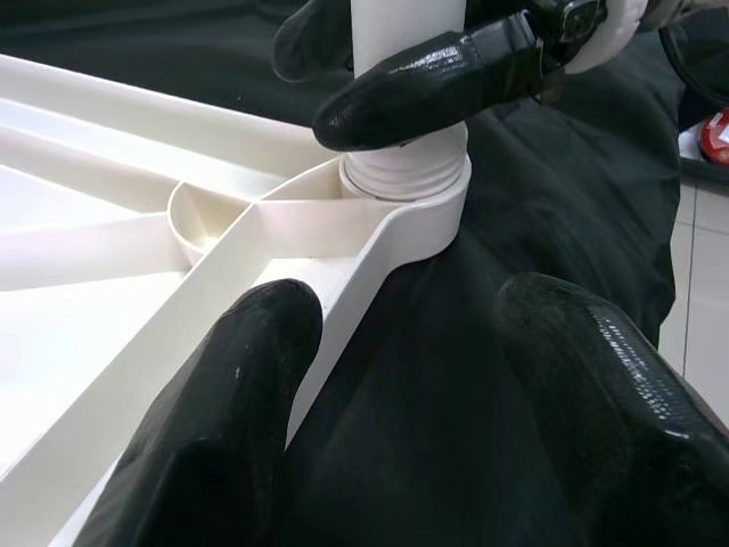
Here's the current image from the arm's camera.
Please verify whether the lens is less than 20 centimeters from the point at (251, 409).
Yes.
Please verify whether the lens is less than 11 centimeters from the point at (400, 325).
No.
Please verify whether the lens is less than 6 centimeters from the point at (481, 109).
No.
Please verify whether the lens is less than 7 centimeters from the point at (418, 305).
No.
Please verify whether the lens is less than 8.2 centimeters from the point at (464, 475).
No.
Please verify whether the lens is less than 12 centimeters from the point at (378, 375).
No.
